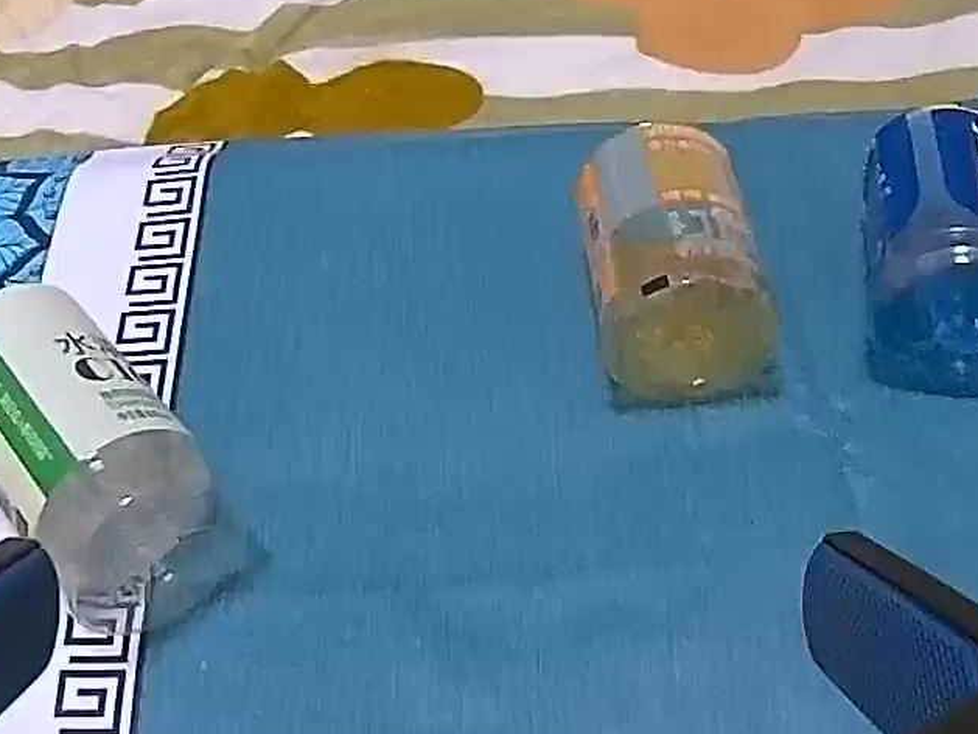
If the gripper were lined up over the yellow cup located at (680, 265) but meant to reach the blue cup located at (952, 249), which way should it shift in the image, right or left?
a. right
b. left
a

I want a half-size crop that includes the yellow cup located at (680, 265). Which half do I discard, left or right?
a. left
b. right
a

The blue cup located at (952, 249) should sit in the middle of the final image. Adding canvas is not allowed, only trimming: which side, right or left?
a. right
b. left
b

